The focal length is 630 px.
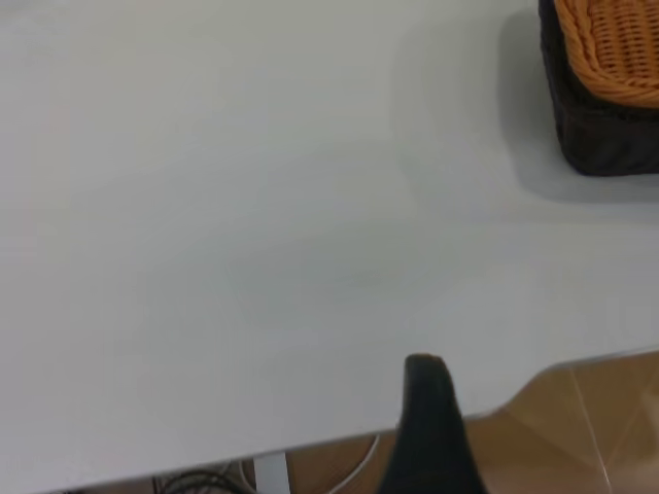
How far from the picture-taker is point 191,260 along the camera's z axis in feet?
1.700

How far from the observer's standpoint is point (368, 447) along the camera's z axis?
116.9 cm

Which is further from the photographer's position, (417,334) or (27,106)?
(27,106)

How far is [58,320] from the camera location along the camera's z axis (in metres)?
0.506

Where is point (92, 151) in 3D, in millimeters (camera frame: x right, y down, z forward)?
(-217, -91, 564)

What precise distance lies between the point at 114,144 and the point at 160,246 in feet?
0.368

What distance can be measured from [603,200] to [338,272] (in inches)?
8.76

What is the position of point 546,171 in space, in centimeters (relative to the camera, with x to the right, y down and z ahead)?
(17.4, -6.9, 52.7)

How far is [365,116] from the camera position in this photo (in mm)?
560

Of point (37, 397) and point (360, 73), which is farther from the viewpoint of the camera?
point (360, 73)

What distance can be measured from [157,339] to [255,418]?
0.333 ft

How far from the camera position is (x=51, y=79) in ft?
1.959

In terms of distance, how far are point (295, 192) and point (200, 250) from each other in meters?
0.093

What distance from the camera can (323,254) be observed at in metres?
0.512

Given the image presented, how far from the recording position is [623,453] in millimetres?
1214

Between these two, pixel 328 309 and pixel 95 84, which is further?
pixel 95 84

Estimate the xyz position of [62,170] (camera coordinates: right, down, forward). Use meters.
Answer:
(-0.241, -0.074, 0.559)

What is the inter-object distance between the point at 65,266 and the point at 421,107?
1.087 feet

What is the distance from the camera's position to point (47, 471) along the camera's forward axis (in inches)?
18.25

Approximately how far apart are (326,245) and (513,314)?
15.6 cm

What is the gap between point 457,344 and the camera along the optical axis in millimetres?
478
